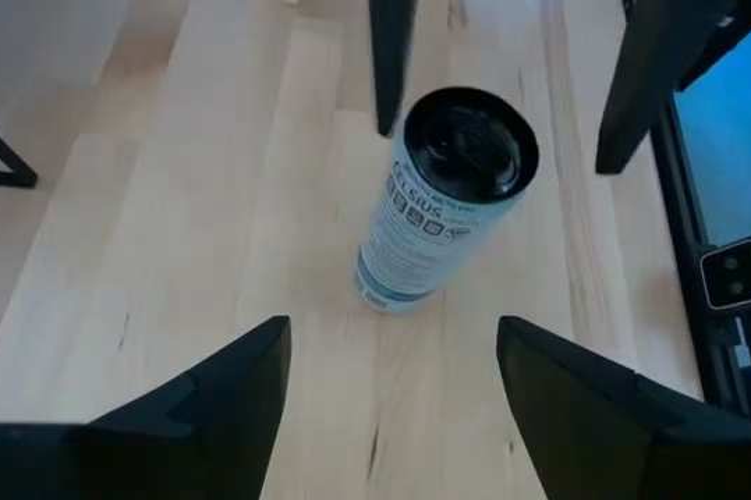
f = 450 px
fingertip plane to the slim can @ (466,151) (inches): 3.1
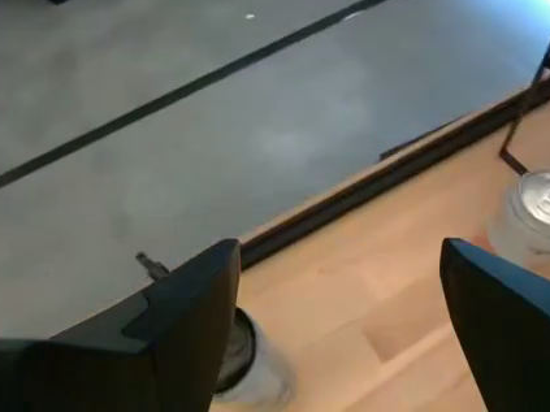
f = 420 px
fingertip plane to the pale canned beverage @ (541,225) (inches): 7.2
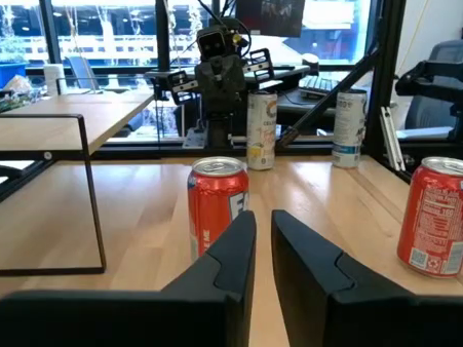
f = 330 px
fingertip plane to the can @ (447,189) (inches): 7.9
